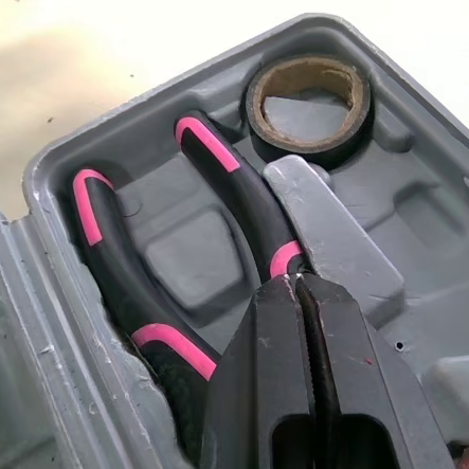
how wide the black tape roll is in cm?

About 4.0 cm across.

